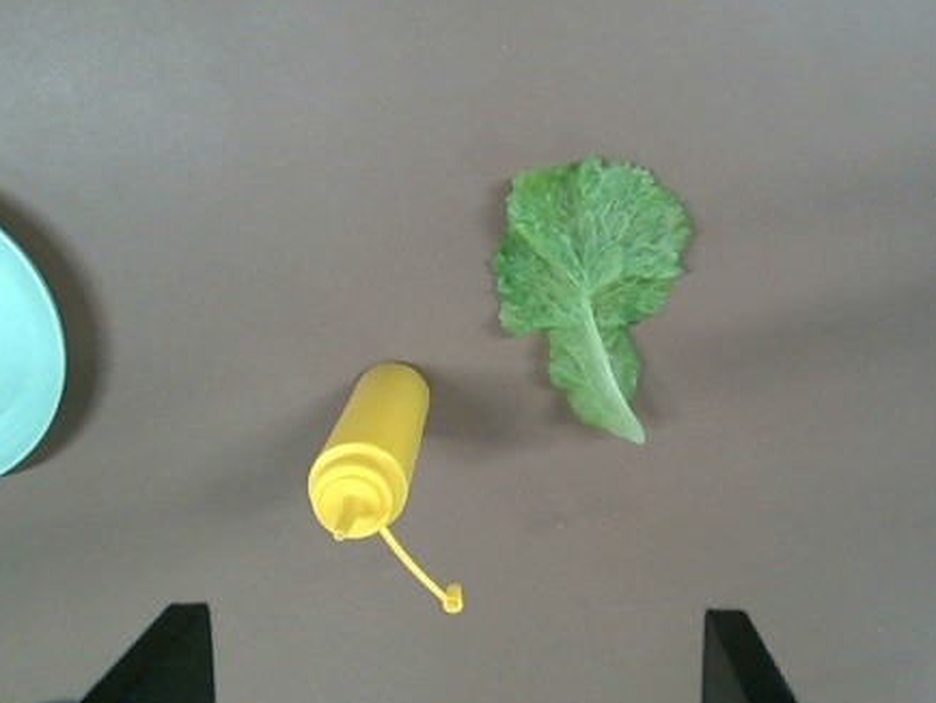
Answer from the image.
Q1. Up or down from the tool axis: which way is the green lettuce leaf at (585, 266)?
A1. Up.

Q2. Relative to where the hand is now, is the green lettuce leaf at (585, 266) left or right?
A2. Right.

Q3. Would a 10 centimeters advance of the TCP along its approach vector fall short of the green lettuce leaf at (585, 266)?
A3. Yep.

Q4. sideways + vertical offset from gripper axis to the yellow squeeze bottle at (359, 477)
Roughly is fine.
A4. 6 centimeters to the left; 4 centimeters down.

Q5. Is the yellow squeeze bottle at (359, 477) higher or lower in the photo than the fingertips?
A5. Higher.

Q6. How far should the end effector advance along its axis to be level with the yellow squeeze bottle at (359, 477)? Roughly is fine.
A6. 22 centimeters.

